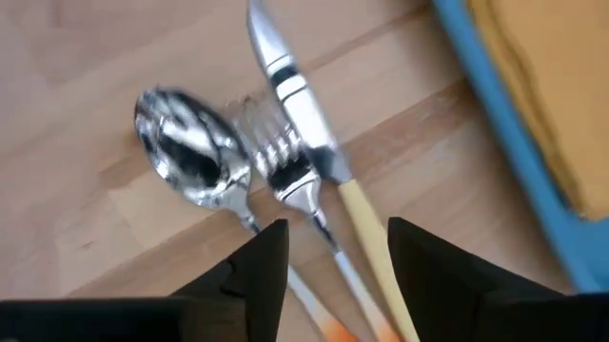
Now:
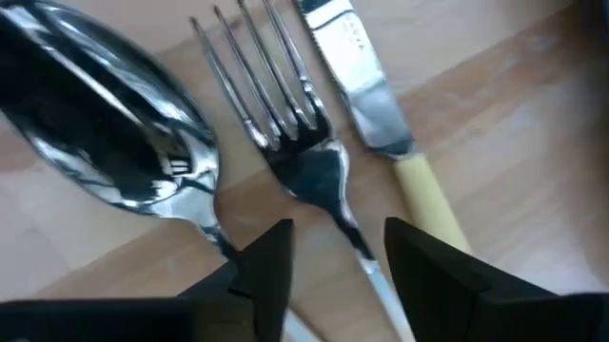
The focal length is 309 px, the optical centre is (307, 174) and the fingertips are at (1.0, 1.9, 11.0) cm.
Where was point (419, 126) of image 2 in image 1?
[367, 157]
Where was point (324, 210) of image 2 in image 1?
[304, 214]
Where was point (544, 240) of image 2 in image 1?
[467, 238]
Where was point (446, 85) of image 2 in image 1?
[384, 131]
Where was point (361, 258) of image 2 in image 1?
[331, 249]
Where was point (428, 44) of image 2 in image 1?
[369, 105]
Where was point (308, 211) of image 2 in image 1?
[295, 213]
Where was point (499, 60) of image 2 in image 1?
[418, 113]
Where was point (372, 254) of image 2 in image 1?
[338, 247]
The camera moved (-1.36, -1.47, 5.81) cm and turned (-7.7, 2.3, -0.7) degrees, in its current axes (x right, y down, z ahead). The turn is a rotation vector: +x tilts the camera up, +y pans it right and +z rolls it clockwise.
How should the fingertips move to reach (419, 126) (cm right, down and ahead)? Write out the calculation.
Same point in image 1: (367, 157)
Lens distortion: small
With the camera's turn undone = (367, 157) rotated by (7.7, -2.3, 0.7) degrees = (356, 116)
Shift in x = 356 - 419 = -63 px
Pixels from centre = 356 - 307 = 49 px
Depth = (focal length * move right - pixels from centre * move ahead) / shift = (309 * (-1.36) - 49 * 5.81) / (-63) = (-420.24 - 284.69) / (-63) = -704.93 / (-63) = 11.2 cm
Right of the camera = (x - centre x) * depth / focal length = (419 - 307) * 11.2 / 309 = 4.1 cm
Down from the camera = (y - centre y) * depth / focal length = (126 - 174) * 11.2 / 309 = -1.7 cm
Offset = (right, down, depth) - fingertips = (4.1, -1.7, 11.2) - (1.0, 1.9, 11.0) = (3.1, -3.6, 0.2) cm
If I closed now, would that point be between the fingertips? no
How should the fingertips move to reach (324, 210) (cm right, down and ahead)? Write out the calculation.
Same point in image 1: (304, 214)
Lens distortion: small
With the camera's turn undone = (304, 214) rotated by (7.7, -2.3, 0.7) degrees = (291, 172)
Shift in y = 172 - 210 = -38 px
Pixels from centre = 172 - 174 = -2 px
Depth = (focal length * move down - pixels from centre * move ahead) / shift = (309 * (-1.47) - (-2) * 5.81) / (-38) = (-454.23 - (-11.62)) / (-38) = -442.61 / (-38) = 11.6 cm
Right of the camera = (x - centre x) * depth / focal length = (324 - 307) * 11.6 / 309 = 0.6 cm
Down from the camera = (y - centre y) * depth / focal length = (210 - 174) * 11.6 / 309 = 1.4 cm
Offset = (right, down, depth) - fingertips = (0.6, 1.4, 11.6) - (1.0, 1.9, 11.0) = (-0.4, -0.5, 0.6) cm
If I closed now, would that point be between the fingertips? maybe
